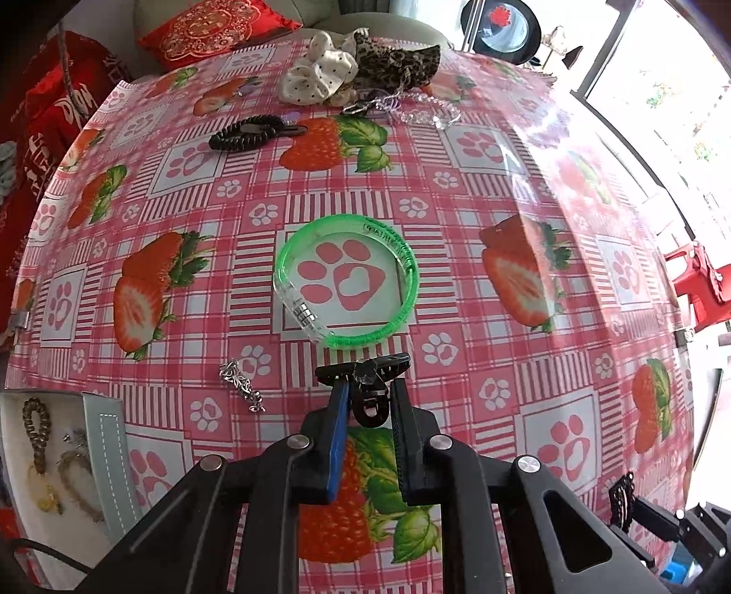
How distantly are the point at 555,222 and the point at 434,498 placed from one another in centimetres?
21.9

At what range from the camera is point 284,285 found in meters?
0.142

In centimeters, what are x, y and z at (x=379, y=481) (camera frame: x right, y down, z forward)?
(0.6, 9.0, 12.0)

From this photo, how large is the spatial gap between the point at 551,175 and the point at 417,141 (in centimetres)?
13.3

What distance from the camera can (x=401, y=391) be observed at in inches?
4.16

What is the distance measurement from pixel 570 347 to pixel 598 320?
4.2 cm

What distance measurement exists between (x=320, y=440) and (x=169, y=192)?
0.717ft

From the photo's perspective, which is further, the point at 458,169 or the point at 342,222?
the point at 458,169

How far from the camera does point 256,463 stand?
70 mm

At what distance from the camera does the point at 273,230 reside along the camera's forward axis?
0.169 m

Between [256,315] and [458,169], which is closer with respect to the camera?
[256,315]

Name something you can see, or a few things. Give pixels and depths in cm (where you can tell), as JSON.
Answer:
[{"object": "black coil hair tie", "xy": [247, 133]}, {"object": "clear bead bracelet", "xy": [424, 115]}, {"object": "green bangle", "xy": [345, 280]}, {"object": "leopard scrunchie", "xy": [396, 61]}, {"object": "open pale jewelry box", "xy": [111, 451]}, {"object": "strawberry tablecloth", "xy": [461, 191], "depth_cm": 19.0}]

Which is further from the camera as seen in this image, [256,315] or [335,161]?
[335,161]

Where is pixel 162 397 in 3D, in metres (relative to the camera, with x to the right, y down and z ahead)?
(-0.117, 0.056, 0.126)

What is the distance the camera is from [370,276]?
0.527 ft

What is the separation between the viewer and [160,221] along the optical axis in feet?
0.557

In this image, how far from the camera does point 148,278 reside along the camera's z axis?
152 millimetres

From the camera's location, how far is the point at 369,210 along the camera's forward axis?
178mm
